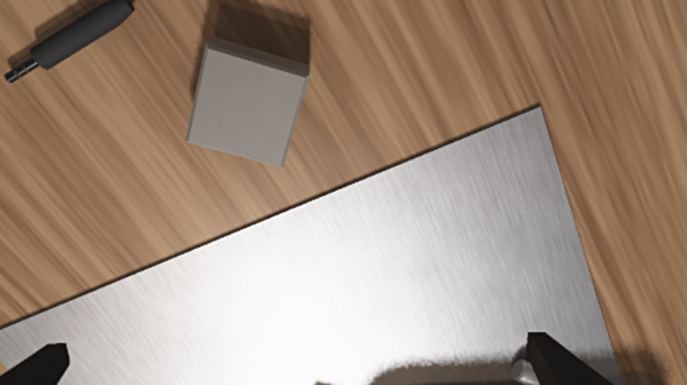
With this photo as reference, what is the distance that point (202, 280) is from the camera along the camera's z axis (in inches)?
9.37

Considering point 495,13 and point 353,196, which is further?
point 353,196

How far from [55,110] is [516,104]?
6.54 inches

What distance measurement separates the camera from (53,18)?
19.9 cm

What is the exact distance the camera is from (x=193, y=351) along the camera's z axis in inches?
9.89

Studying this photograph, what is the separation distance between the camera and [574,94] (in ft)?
0.707

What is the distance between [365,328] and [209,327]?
0.217 ft

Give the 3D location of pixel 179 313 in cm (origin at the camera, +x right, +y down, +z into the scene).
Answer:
(-6.8, 5.0, 24.4)

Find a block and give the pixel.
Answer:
[247, 102]

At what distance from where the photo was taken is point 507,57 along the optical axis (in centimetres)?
21.0

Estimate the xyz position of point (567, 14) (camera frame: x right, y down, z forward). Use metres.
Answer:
(0.078, -0.062, 0.204)

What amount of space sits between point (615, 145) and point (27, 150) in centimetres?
21.9

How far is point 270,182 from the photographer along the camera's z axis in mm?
225

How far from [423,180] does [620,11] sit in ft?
0.296

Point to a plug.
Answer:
[75, 36]

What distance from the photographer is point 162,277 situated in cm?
23.7

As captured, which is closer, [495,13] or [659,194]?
[495,13]

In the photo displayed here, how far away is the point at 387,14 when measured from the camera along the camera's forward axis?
0.202m
